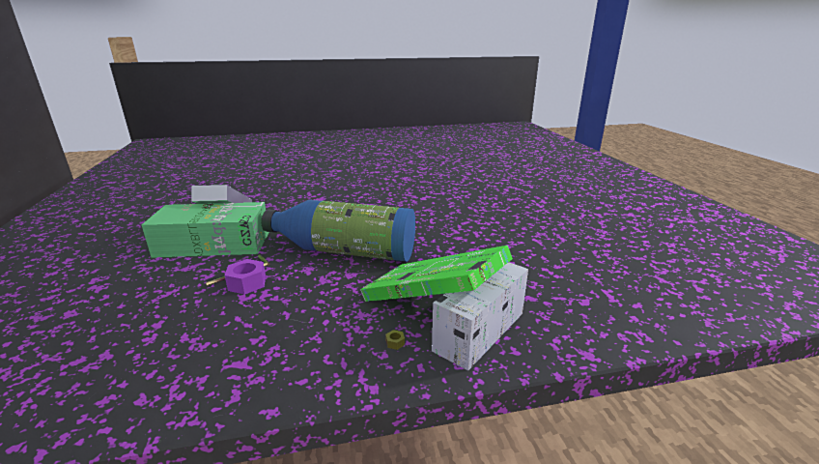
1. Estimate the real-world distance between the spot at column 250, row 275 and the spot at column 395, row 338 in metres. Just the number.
0.18
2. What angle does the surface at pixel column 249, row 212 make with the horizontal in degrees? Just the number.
0
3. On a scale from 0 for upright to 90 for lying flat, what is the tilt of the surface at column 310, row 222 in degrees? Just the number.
31
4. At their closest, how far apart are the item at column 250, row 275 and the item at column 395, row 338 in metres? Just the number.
0.17
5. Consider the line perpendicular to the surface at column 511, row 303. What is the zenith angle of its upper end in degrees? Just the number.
90
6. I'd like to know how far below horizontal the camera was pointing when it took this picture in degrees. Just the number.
26
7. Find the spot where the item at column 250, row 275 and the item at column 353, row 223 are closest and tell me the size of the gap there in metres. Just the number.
0.05
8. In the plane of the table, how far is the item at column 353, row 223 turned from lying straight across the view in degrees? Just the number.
13
